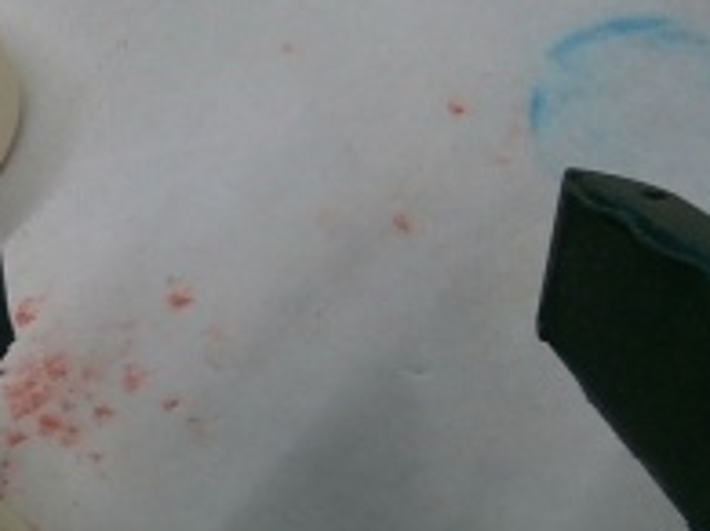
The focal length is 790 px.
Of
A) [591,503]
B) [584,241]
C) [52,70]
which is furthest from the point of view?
[52,70]

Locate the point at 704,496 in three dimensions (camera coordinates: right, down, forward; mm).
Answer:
(35, 24, 86)

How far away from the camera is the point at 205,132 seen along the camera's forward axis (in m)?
0.17

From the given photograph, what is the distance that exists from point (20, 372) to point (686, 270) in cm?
11.8

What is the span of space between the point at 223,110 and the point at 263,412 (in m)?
0.07

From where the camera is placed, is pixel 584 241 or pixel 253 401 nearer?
pixel 584 241

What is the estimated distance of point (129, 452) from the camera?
138mm

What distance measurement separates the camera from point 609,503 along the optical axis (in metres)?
0.13

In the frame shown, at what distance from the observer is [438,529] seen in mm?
130

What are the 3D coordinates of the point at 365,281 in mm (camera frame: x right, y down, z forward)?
(1, 3, 151)

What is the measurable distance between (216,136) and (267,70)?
0.066 ft

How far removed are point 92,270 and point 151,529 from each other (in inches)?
2.14

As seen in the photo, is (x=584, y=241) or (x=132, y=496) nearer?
(x=584, y=241)

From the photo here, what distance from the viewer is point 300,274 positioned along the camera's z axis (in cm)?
15.3

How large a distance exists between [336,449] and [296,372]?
0.02 m

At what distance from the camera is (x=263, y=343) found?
0.15 metres

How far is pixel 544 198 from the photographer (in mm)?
157

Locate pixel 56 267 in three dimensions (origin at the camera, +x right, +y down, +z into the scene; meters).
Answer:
(-0.062, 0.000, 0.158)

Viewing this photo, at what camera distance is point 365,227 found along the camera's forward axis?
157 millimetres

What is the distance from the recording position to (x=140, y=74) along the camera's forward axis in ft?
0.59

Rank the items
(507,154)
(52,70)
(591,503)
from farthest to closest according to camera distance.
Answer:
(52,70) → (507,154) → (591,503)

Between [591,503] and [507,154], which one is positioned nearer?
[591,503]

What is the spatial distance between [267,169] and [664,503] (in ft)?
0.31
